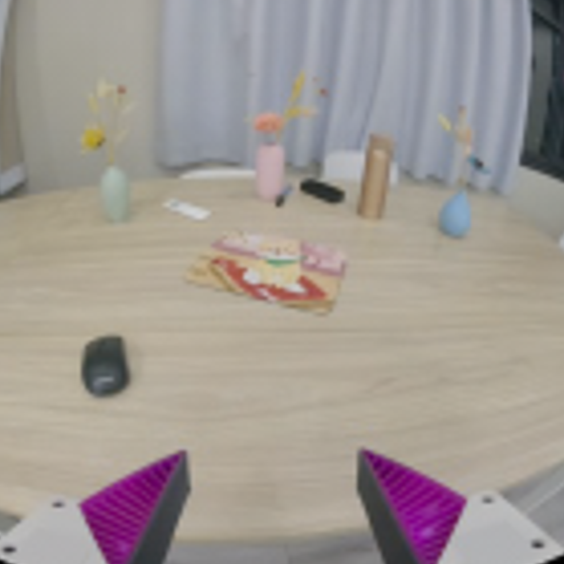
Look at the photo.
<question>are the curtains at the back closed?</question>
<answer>yes, they look drawn</answer>
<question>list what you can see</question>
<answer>A wooden table with a computer mouse, three small vases with flowers, a tan cylinder, a flat colourful item with pink and red patterns, a white stick-like item and a couple of small dark items, plus curtains behind and gripper fingers in front.</answer>
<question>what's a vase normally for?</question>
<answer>holding flowers</answer>
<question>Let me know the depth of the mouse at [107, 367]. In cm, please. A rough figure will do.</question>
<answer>38 centimetres.</answer>
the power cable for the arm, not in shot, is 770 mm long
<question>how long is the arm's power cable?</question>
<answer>The arm's power cable is 770 mm long.</answer>
